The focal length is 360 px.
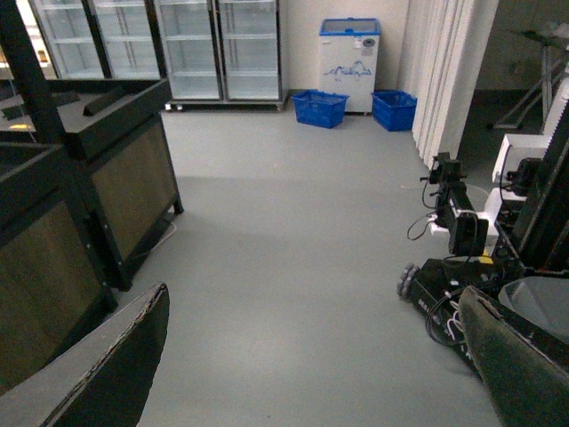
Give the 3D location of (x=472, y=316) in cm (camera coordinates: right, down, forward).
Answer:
(5.0, 2.6, 9.4)

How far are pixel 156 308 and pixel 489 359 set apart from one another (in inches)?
3.33

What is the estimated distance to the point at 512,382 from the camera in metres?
0.080

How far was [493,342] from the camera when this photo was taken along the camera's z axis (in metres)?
0.085

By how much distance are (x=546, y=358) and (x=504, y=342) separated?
0.011 m

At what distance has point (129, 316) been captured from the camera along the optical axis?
8.2cm

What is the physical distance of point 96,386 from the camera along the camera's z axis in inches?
2.67

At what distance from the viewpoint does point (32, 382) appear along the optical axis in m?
0.064

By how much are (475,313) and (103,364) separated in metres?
0.089

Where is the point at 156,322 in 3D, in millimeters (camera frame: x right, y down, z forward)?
(-33, 27, 90)

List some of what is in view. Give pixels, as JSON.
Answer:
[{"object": "white chest freezer", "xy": [348, 52]}]

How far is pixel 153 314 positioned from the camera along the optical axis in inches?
3.47

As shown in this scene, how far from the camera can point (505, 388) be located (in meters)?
0.082

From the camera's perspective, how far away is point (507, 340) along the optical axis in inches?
3.19
